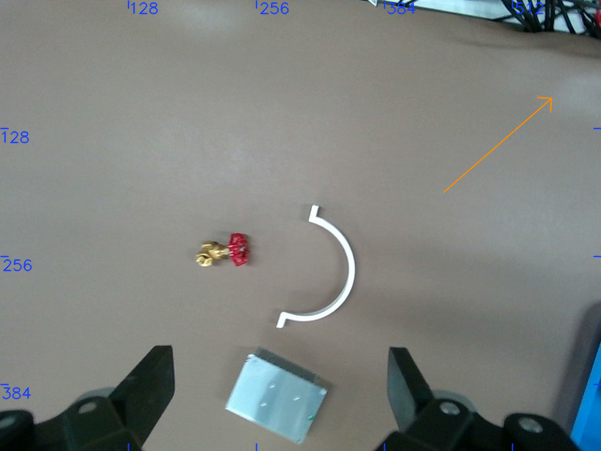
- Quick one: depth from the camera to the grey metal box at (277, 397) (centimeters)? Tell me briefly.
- 55.7 cm or so.
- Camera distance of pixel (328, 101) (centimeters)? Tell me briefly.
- 55.9 cm.
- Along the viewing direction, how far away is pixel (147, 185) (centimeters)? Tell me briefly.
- About 59.1 cm from the camera.
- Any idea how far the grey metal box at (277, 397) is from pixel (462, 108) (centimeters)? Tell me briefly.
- About 52.2 cm, straight-line.
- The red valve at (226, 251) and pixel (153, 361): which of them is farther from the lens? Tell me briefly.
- The red valve at (226, 251) is farther.
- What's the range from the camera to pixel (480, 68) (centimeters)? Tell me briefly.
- Around 53.8 cm.
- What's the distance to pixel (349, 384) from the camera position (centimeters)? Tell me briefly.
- 58.1 cm from the camera.
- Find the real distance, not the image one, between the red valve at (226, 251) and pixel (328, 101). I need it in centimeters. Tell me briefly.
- Around 27.9 cm.
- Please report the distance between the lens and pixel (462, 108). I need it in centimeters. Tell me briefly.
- 54.4 cm or so.
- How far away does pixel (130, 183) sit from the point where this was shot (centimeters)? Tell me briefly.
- Around 59.3 cm.
